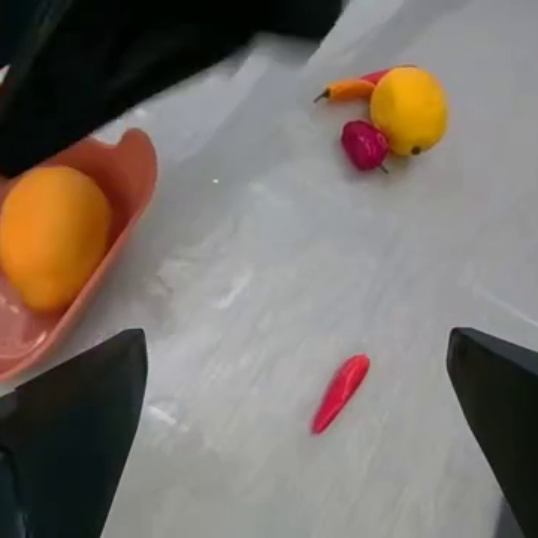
Q: Which direction, left or right, would a camera pan that heads away from the lemon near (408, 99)?
A: left
Q: If a pan meant to centre the lemon went the wrong way, which edge of the view would the lemon drift toward, left or right?
A: right
